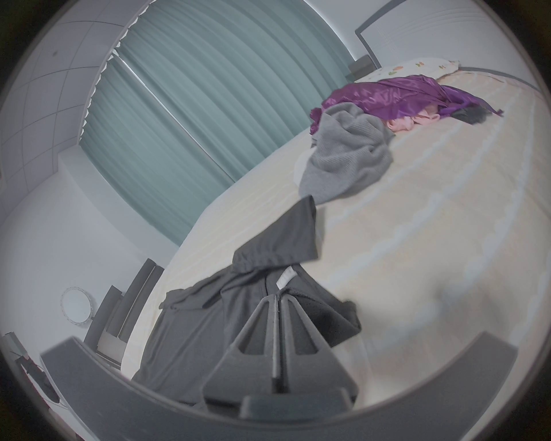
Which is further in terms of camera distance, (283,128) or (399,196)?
(283,128)

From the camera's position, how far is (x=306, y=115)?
1.172 m

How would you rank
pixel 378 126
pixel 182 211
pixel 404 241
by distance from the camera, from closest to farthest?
pixel 404 241 < pixel 378 126 < pixel 182 211

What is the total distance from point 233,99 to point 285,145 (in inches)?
29.54

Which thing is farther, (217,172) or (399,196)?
(217,172)

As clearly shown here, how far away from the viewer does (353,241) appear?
163 millimetres

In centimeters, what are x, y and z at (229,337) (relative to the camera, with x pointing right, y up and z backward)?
(-6.1, -15.6, -16.4)

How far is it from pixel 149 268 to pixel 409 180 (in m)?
2.645

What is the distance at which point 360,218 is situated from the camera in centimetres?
17.7

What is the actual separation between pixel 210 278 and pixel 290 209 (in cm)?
22.9

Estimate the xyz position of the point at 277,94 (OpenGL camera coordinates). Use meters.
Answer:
(0.020, 1.106, -1.065)

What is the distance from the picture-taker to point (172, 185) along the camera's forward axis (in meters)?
1.592

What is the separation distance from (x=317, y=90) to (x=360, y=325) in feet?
5.282

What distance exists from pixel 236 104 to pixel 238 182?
75.1cm

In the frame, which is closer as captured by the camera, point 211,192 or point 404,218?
point 404,218

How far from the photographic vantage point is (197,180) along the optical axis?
5.100ft

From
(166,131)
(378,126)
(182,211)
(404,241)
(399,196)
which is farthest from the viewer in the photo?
(182,211)

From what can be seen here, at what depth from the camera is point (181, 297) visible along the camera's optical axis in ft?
1.069

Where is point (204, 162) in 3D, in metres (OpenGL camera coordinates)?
(-0.754, 0.617, -1.435)

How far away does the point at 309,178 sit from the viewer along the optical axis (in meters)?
0.271

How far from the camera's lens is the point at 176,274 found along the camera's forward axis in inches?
21.61

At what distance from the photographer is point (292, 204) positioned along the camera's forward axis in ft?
1.031

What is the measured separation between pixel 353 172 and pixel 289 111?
52.44 inches
